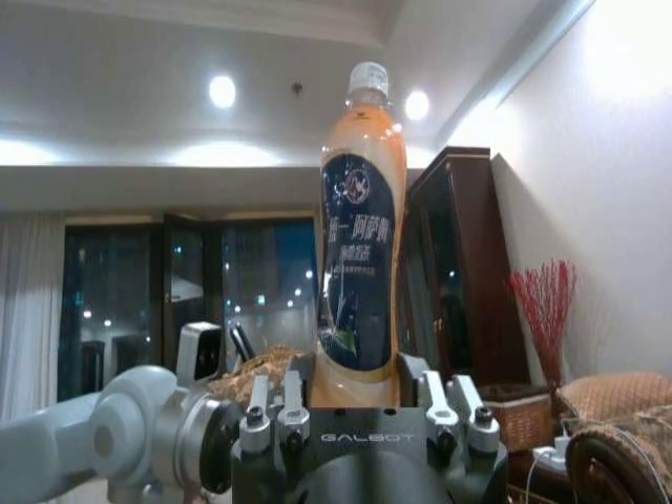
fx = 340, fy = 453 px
Estimate how far from the lens the surface at (x=79, y=140) is. Answer in centimetres. Use a full sentence.
Answer:
The surface at (x=79, y=140) is at a depth of 257 centimetres.
Estimate how far from the lens the surface at (x=417, y=227) is. Answer in centimetres. Use a full sentence.
Answer:
The surface at (x=417, y=227) is at a depth of 321 centimetres.
Estimate how far from the lens the surface at (x=109, y=254) is. Answer in centimetres. Use a full sentence.
Answer:
The surface at (x=109, y=254) is at a depth of 335 centimetres.
Estimate how far from the lens the surface at (x=471, y=117) is. Answer in centimetres. Use a full sentence.
Answer:
The surface at (x=471, y=117) is at a depth of 306 centimetres.
